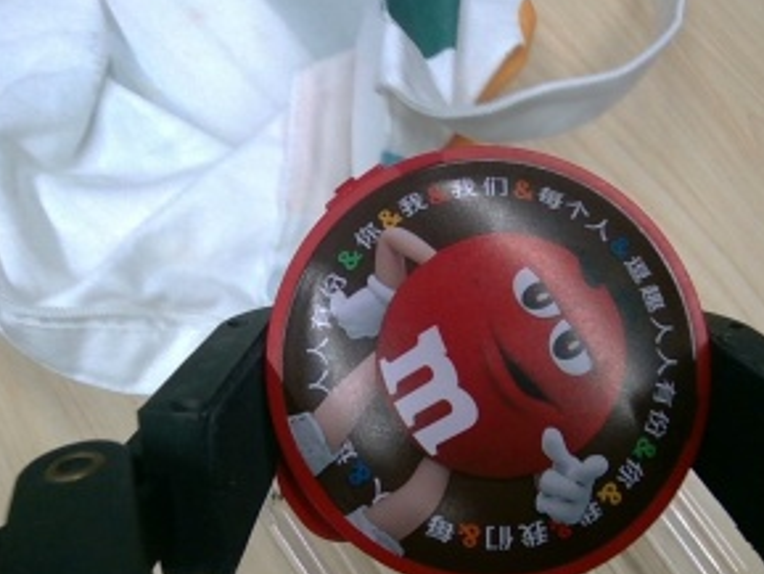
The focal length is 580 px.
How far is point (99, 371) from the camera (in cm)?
19.7
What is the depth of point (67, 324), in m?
0.187
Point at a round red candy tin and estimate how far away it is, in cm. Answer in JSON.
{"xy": [490, 366], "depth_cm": 7.7}
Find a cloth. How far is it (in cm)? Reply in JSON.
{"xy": [138, 128], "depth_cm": 24.5}
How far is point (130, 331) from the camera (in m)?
0.197
